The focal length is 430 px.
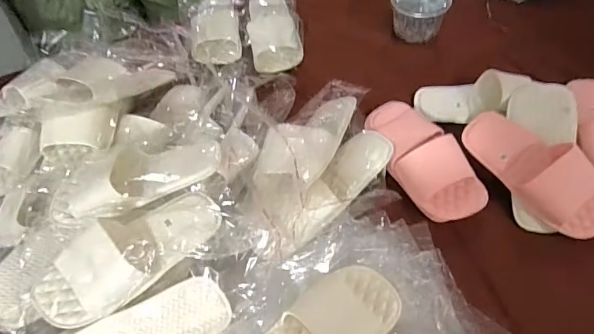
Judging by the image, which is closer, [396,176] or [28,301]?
[28,301]

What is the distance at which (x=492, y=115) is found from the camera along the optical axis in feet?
2.19

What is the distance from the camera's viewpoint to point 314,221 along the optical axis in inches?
23.83

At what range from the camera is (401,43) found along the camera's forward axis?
870 mm

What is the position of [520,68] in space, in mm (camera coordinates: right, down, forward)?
(417, -183, 783)

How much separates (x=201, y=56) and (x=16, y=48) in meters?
1.03

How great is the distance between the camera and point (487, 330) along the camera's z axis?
0.53 m

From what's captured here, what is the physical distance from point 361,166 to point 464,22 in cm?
41.4

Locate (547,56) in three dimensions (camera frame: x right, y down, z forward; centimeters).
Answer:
(48.4, -21.3, 81.1)

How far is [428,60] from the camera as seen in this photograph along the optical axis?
0.83 meters

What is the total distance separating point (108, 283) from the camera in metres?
0.50

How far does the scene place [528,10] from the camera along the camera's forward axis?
86.9cm

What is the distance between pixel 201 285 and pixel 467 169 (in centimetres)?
41.3

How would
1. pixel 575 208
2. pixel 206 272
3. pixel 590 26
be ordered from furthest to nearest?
pixel 590 26 → pixel 575 208 → pixel 206 272

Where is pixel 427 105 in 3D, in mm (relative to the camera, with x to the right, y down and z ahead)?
(231, -108, 749)

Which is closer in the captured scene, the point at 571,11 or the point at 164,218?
the point at 164,218

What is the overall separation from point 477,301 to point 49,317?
547mm

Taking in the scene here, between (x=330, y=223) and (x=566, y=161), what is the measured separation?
0.35 meters

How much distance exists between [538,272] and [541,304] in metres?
0.04

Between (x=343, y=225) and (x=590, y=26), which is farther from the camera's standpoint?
(x=590, y=26)

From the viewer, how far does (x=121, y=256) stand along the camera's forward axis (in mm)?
499

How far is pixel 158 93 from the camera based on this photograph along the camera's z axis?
0.83 m

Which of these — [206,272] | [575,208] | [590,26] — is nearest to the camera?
[206,272]
